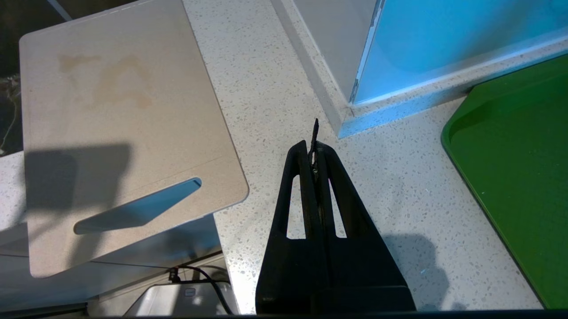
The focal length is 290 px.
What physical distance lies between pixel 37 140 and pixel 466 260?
527 mm

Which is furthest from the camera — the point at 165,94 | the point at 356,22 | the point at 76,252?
the point at 165,94

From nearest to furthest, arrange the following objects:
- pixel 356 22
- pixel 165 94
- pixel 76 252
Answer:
pixel 356 22 → pixel 76 252 → pixel 165 94

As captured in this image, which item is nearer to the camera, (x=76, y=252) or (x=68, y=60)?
(x=76, y=252)

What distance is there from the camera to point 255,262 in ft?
0.997

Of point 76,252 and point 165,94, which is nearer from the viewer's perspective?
point 76,252

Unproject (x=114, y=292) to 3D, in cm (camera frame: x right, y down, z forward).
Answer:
(-63.6, 48.7, 106.1)

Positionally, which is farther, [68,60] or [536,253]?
[68,60]

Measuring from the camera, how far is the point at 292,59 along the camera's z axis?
16.18 inches

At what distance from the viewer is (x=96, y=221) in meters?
0.327

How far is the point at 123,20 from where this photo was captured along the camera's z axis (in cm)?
44.5

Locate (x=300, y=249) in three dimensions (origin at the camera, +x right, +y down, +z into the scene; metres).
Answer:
(0.004, 0.025, 0.082)

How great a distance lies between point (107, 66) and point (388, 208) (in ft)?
1.396

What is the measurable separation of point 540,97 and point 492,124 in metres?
0.081

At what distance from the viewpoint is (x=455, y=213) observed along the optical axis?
31.8 cm

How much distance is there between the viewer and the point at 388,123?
0.365 m

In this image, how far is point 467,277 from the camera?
0.293 metres

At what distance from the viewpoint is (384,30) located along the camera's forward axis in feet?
0.789

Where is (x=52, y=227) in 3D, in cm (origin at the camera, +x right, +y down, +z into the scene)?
(-26.3, 7.4, 32.1)

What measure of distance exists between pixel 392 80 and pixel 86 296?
3.733ft

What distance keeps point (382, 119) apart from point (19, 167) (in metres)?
0.452

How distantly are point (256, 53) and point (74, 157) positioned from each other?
27.7cm

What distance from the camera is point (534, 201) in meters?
0.319
